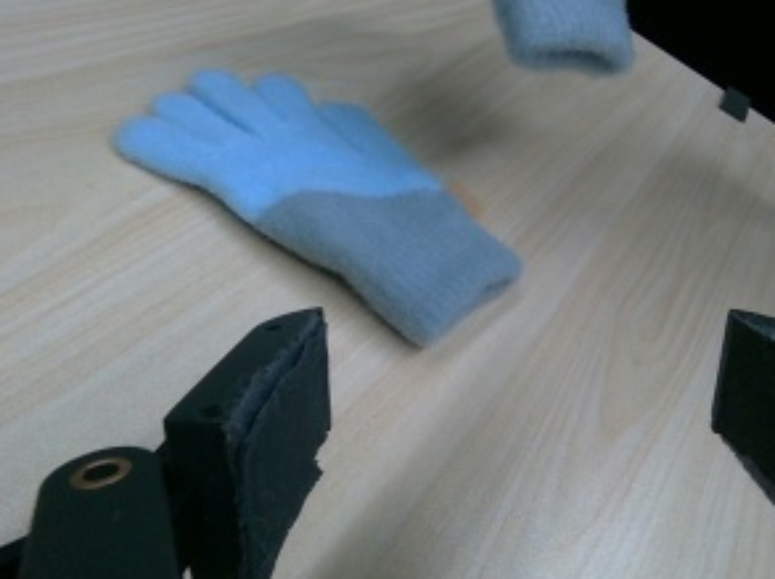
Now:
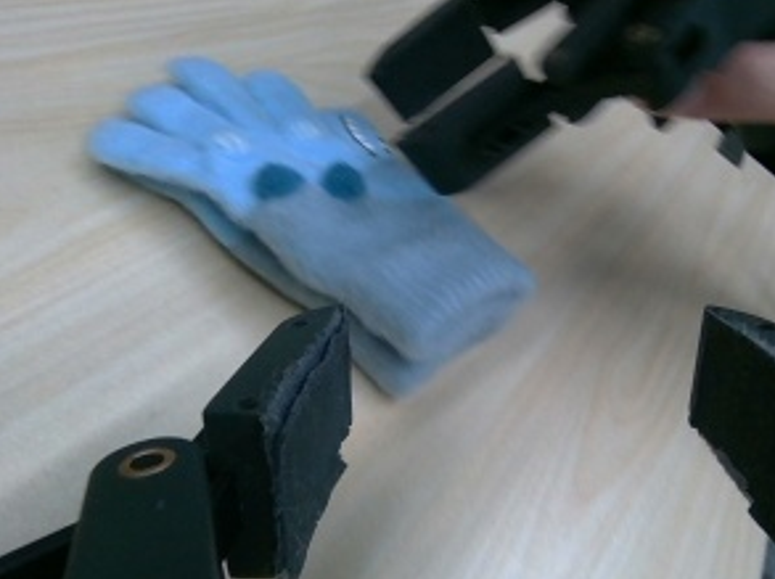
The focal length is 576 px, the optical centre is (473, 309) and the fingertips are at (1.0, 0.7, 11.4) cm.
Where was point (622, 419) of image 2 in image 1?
[643, 361]
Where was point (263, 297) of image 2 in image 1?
[288, 267]
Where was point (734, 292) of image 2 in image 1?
[751, 230]
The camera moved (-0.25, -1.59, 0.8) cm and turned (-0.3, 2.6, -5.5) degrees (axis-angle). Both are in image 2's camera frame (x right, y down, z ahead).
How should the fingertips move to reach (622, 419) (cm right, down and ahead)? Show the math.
Same point in image 1: (643, 361)
Lens distortion: small
Without the rotation = (643, 361) rotated by (0.3, -2.6, 5.5) degrees = (609, 372)
Parallax in y = 372 - 419 = -47 px
Pixels from centre = 372 - 309 = 63 px
Depth = (focal length * move down - pixels from centre * move ahead) / parallax = (576 * (-1.59) - 63 * 0.8) / (-47) = (-915.84 - 50.4) / (-47) = -966.24 / (-47) = 20.6 cm
Right of the camera = (x - centre x) * depth / focal length = (622 - 473) * 20.6 / 576 = 5.3 cm
Down from the camera = (y - centre y) * depth / focal length = (419 - 309) * 20.6 / 576 = 3.9 cm
Offset = (right, down, depth) - fingertips = (5.3, 3.9, 20.6) - (1.0, 0.7, 11.4) = (4.3, 3.2, 9.2) cm
Between the fingers? no
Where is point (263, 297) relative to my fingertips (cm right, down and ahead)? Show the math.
Same point in image 1: (288, 267)
Lens distortion: small
Without the rotation = (288, 267) rotated by (0.3, -2.6, 5.5) degrees = (264, 244)
Parallax in y = 244 - 297 = -53 px
Pixels from centre = 244 - 309 = -65 px
Depth = (focal length * move down - pixels from centre * move ahead) / parallax = (576 * (-1.59) - (-65) * 0.8) / (-53) = (-915.84 - (-52)) / (-53) = -863.84 / (-53) = 16.3 cm
Right of the camera = (x - centre x) * depth / focal length = (263 - 473) * 16.3 / 576 = -5.9 cm
Down from the camera = (y - centre y) * depth / focal length = (297 - 309) * 16.3 / 576 = -0.3 cm
Offset = (right, down, depth) - fingertips = (-5.9, -0.3, 16.3) - (1.0, 0.7, 11.4) = (-6.9, -1.0, 4.9) cm
Between the fingers? no
